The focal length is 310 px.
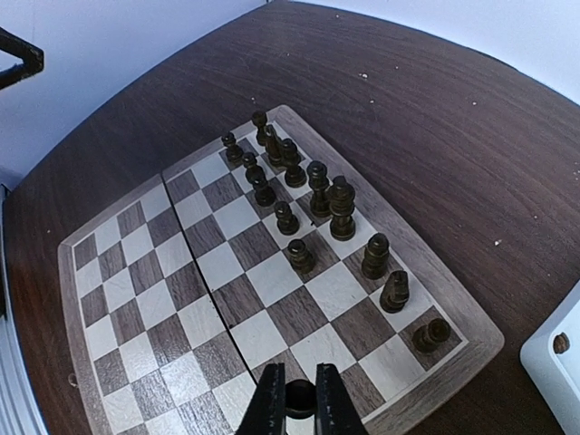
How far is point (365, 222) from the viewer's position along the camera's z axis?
215 mm

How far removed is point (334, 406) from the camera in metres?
0.066

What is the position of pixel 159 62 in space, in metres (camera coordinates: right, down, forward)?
(-0.256, -0.291, 0.497)

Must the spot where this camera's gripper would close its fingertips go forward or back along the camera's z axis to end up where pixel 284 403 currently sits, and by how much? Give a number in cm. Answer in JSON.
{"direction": "back", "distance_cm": 2.3}

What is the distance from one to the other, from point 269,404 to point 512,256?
0.226 metres

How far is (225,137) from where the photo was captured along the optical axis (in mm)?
250

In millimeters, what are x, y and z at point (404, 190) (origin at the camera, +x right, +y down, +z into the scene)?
(94, -21, 253)

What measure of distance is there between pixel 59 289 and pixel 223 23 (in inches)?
22.77

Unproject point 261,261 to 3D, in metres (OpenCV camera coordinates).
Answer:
(-0.023, 0.032, 0.213)

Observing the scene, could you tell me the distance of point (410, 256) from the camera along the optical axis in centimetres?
19.6

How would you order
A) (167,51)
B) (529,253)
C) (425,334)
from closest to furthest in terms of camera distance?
(425,334) → (529,253) → (167,51)

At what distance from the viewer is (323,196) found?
20.8 centimetres

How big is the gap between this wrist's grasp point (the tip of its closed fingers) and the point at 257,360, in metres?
0.094

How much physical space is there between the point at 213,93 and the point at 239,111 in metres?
0.068

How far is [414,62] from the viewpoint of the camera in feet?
1.163

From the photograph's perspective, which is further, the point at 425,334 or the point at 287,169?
the point at 287,169

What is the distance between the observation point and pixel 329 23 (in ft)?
1.488

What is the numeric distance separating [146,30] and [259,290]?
55.0cm

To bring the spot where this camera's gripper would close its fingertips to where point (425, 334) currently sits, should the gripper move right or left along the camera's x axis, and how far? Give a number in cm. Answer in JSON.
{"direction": "right", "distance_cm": 6.8}

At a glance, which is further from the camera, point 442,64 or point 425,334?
point 442,64

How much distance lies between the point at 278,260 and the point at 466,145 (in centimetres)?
21.5

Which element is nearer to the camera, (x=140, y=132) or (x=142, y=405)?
(x=142, y=405)

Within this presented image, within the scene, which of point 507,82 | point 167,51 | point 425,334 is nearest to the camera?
point 425,334

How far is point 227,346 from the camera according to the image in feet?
0.601

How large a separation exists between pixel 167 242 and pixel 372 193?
0.546 ft

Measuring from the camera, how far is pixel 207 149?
0.933ft

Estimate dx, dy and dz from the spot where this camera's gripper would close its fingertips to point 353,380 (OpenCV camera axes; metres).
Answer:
(0.033, 0.042, 0.068)
